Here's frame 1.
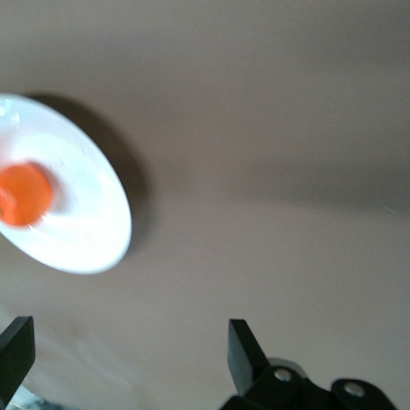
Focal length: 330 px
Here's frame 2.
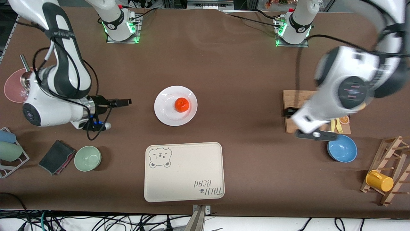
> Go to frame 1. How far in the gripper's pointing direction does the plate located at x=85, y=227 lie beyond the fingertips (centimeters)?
about 25.1 centimetres
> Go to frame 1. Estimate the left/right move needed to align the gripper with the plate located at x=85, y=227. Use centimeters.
left: 7.5 centimetres
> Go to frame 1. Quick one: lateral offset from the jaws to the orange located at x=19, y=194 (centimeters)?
left: 13.7 centimetres
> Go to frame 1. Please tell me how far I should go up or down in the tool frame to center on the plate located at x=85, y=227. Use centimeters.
up: 0.4 centimetres
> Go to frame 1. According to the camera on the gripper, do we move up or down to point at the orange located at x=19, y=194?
up
